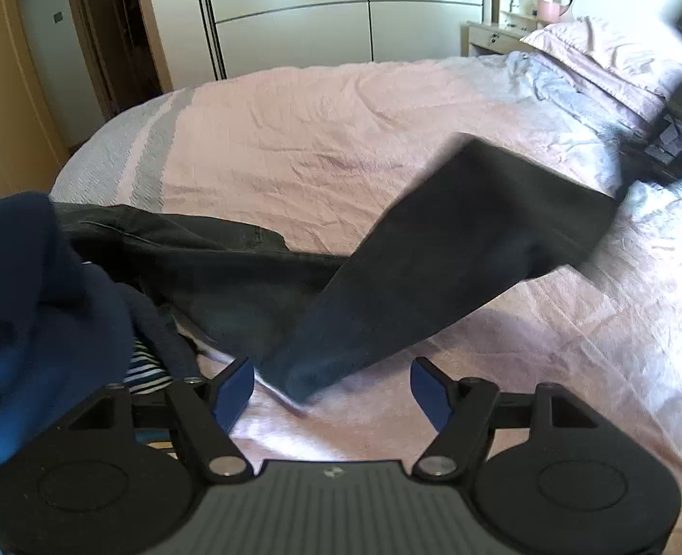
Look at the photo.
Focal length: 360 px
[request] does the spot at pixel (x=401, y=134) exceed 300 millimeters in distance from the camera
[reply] yes
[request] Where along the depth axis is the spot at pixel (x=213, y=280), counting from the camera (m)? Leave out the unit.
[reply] 0.35
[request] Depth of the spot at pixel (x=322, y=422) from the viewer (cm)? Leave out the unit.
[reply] 31
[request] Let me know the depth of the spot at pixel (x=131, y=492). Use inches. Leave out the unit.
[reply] 2
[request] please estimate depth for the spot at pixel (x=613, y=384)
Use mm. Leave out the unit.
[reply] 296
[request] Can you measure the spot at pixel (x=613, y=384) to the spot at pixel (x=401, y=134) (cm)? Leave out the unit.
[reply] 58
